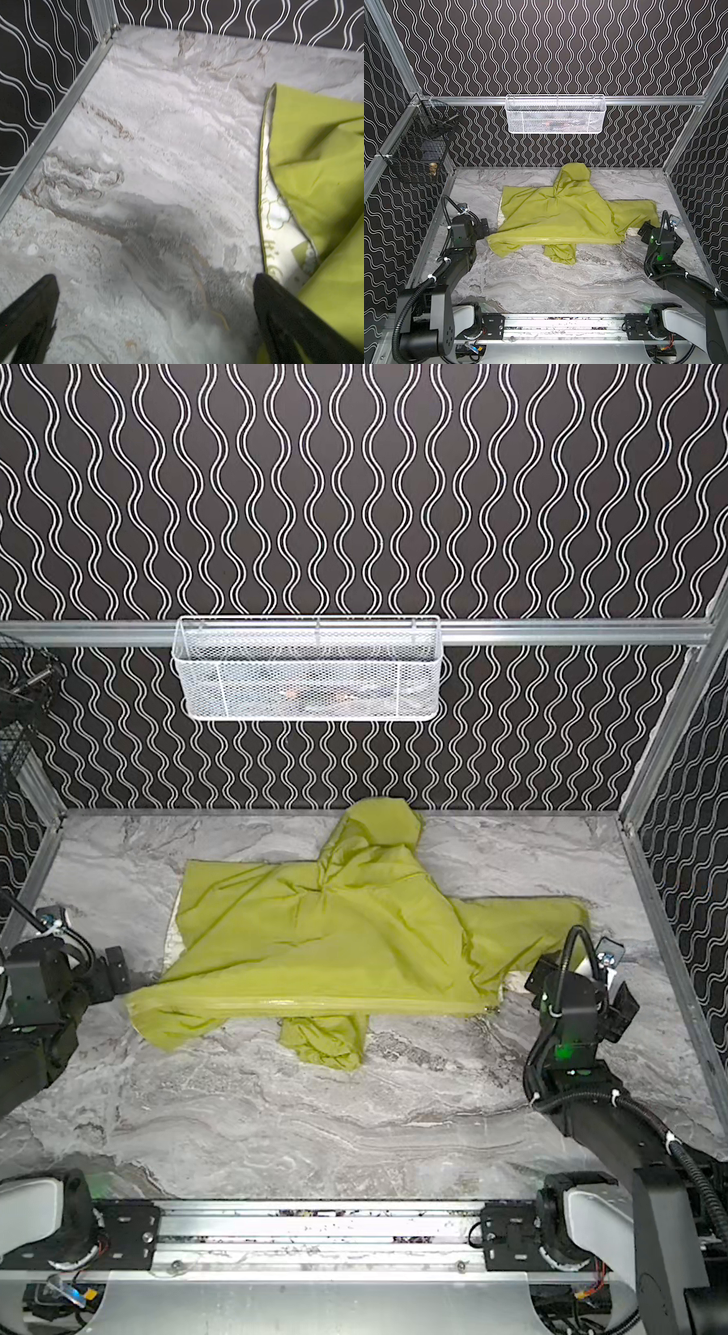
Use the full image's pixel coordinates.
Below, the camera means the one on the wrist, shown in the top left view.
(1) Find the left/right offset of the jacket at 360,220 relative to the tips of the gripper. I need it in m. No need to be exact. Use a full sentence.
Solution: The arm's lateral step to align the jaws with the jacket at 360,220 is 0.18 m right.
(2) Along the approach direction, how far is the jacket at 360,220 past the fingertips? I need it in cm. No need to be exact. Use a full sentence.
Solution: Depth-wise, along the approach, the jacket at 360,220 lies in front of the fingers by 8 cm.
